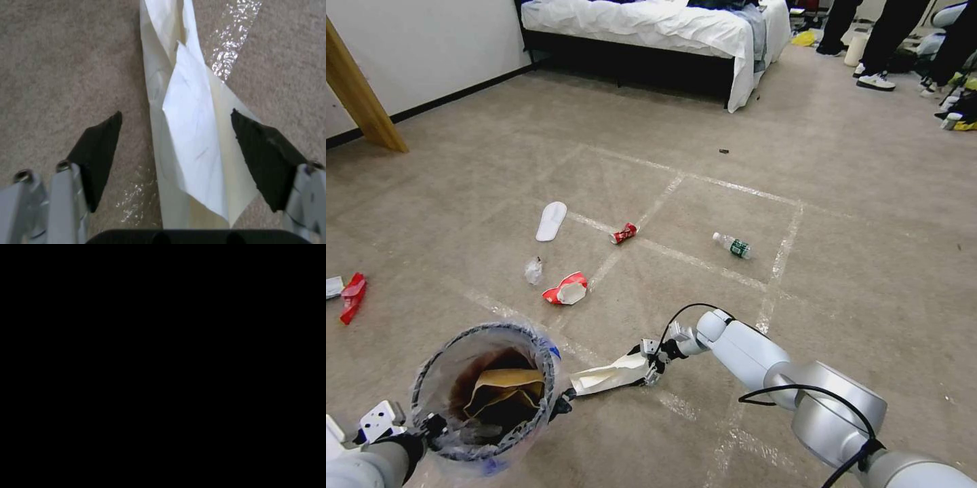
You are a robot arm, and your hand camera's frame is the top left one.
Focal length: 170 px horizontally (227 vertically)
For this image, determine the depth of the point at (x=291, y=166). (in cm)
Close to 7.8 cm.

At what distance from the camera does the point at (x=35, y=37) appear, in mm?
Looks like 230 mm.

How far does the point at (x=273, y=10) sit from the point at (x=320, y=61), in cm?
Around 7.9 cm, point to point.

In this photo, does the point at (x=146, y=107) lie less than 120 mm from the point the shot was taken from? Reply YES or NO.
NO

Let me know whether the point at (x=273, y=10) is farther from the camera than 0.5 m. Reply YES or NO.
NO

